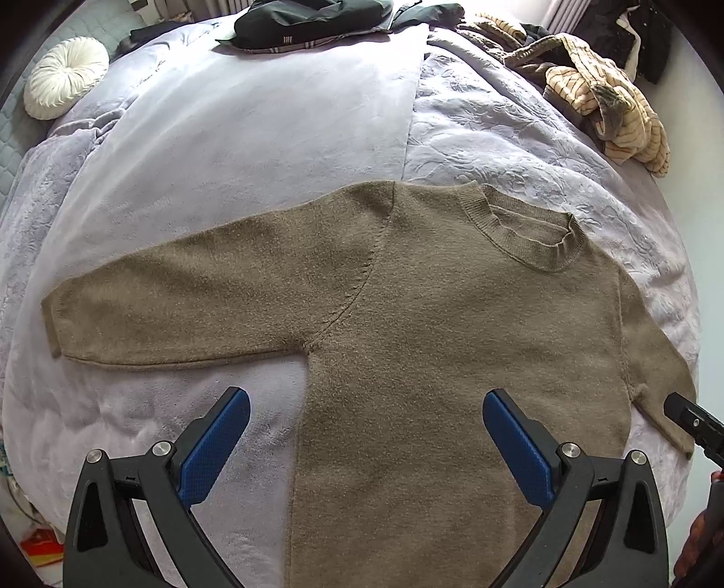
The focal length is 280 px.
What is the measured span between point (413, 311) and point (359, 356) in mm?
62

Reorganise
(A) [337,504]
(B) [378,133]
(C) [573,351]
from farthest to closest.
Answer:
(B) [378,133], (C) [573,351], (A) [337,504]

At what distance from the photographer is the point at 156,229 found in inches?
9.62

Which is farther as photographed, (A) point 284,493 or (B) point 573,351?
(B) point 573,351

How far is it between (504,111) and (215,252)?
0.46m

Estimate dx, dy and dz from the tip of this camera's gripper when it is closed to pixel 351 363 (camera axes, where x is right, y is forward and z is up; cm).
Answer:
(-1.0, 9.8, -1.2)

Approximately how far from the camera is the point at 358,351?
23.2 cm

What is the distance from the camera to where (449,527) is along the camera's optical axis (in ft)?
0.65

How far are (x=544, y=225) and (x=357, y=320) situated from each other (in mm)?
251

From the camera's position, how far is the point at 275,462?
0.21 metres

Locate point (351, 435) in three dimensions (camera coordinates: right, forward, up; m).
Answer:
(-0.010, 0.215, -0.107)

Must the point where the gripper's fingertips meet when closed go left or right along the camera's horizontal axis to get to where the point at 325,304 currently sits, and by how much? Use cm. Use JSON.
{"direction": "left", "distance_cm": 3.4}

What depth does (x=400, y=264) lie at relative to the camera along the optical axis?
0.855 feet

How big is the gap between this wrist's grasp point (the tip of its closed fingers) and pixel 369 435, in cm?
11.3

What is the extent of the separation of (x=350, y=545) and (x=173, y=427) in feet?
0.66

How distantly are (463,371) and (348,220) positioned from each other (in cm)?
18.1

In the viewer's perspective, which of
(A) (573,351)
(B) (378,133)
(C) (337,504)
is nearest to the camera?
(C) (337,504)

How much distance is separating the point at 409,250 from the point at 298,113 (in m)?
0.25

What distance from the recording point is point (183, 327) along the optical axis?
0.747 feet

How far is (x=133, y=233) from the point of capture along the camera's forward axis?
239mm

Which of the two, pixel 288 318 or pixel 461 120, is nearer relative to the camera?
pixel 288 318

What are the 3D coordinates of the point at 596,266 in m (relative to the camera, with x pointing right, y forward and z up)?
(0.307, 0.272, 0.054)

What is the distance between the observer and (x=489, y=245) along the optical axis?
0.27 meters

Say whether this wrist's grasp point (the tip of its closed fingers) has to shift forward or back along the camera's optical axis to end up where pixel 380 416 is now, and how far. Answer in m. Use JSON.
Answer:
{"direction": "forward", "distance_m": 0.091}

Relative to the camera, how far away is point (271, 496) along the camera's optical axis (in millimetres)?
199

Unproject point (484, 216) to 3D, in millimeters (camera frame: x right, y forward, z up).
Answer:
(135, 281, 102)
